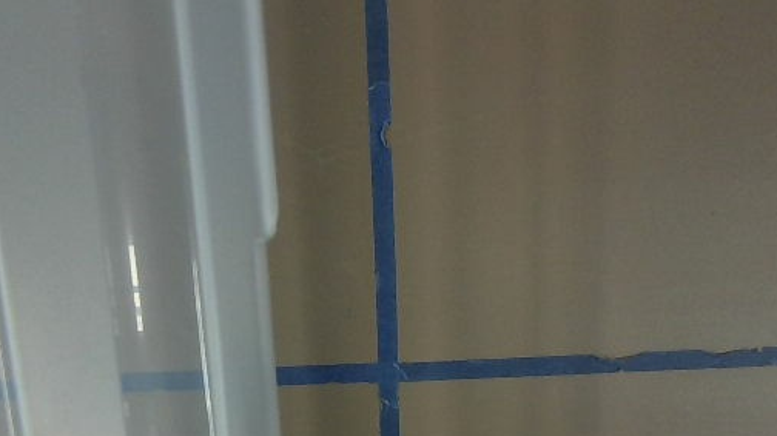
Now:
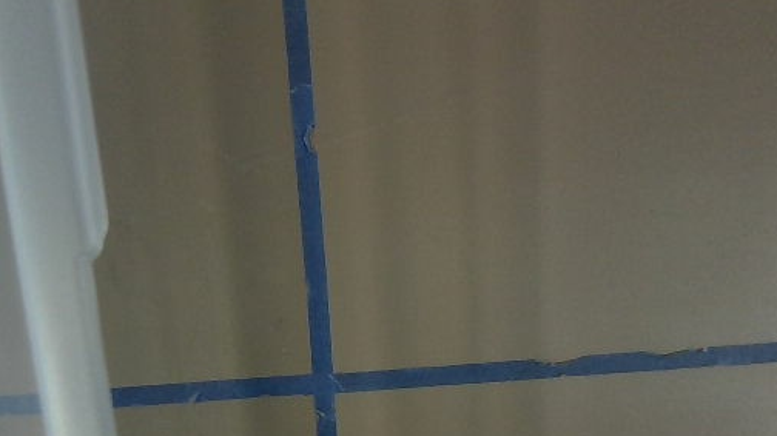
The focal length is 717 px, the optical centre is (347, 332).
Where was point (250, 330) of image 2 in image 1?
[320, 318]
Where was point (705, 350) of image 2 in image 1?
[760, 350]
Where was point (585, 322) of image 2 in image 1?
[644, 320]
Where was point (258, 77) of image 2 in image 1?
[338, 74]
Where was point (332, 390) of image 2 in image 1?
[396, 379]
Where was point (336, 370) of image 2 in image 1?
[401, 359]
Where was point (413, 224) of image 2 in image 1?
[482, 219]
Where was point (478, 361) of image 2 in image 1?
[539, 354]
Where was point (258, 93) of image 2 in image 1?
[337, 89]
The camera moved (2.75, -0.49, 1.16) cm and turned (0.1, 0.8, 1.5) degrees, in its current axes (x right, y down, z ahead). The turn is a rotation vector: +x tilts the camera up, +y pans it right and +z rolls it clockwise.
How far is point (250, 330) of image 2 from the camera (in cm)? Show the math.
Match in image 1: (320, 318)
Lens distortion: small
Corrected for the turn = (320, 318) rotated by (-0.1, -0.8, -1.5) degrees = (310, 320)
Parallax in x = 310 - 250 = 60 px
Pixels from centre = 310 - 347 = -37 px
Depth = (focal length × move right - pixels from centre × move ahead) / parallax = (717 × 2.75 - (-37) × 1.16) / 60 = (1971.75 - (-42.92)) / 60 = 2014.67 / 60 = 33.6 cm
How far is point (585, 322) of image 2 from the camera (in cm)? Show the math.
Match in image 1: (644, 320)
Lens distortion: small
Corrected for the turn = (644, 320) rotated by (-0.1, -0.8, -1.5) degrees = (632, 314)
Parallax in x = 632 - 585 = 47 px
Pixels from centre = 632 - 347 = 285 px
Depth = (focal length × move right - pixels from centre × move ahead) / parallax = (717 × 2.75 - 285 × 1.16) / 47 = (1971.75 - 330.6) / 47 = 1641.15 / 47 = 34.9 cm
